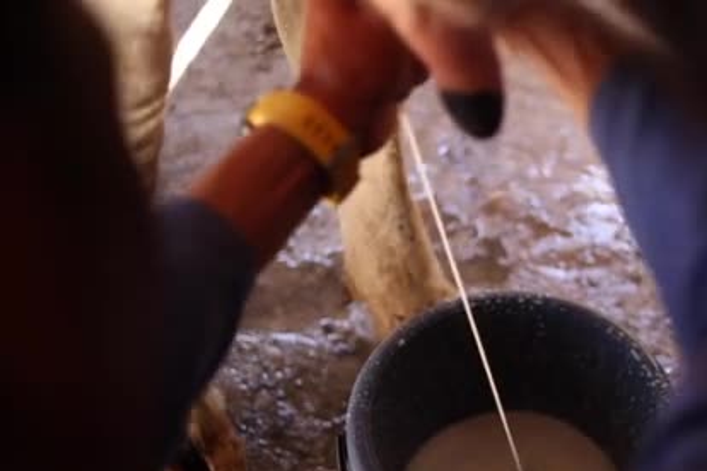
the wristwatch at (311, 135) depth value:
0.915 meters.
